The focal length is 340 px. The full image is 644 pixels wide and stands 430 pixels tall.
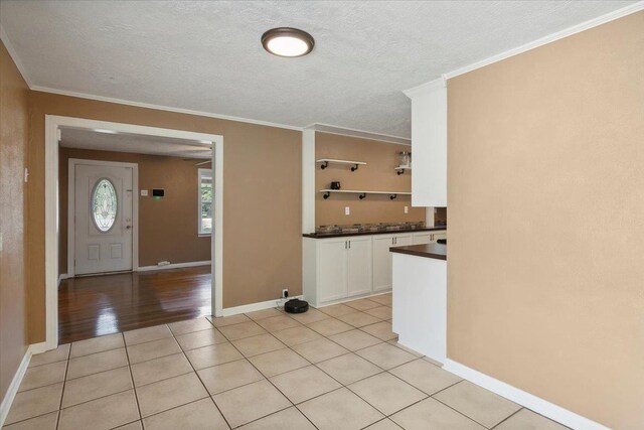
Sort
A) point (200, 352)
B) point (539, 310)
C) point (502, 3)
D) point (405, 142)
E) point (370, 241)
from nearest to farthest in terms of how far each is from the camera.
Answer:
1. point (502, 3)
2. point (539, 310)
3. point (200, 352)
4. point (370, 241)
5. point (405, 142)

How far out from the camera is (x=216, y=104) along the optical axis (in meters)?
3.55

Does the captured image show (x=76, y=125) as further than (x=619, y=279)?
Yes

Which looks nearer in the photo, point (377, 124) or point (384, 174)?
point (377, 124)

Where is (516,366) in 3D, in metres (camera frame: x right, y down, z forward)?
(1.33, 1.03, 2.32)

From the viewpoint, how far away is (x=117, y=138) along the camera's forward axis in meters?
5.38

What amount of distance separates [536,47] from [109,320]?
4802 mm

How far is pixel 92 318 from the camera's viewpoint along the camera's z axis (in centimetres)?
399

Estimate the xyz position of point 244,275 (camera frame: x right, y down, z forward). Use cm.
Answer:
(-96, 75, 421)

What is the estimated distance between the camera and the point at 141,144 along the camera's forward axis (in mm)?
5836

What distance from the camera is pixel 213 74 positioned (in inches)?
108

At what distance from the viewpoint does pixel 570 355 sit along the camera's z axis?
2070 mm

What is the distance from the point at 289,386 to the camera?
8.25 ft

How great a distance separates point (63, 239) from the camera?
20.3ft

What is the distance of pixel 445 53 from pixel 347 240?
2698mm

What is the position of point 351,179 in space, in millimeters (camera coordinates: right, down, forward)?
(455, -540, 5223)

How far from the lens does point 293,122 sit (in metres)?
4.29

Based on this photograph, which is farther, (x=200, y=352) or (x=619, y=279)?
(x=200, y=352)

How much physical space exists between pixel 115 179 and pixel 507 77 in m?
6.78

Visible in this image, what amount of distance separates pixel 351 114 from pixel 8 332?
11.6 feet

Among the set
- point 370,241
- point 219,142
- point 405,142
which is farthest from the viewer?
point 405,142

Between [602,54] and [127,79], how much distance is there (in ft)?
11.0

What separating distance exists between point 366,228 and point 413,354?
8.50 feet
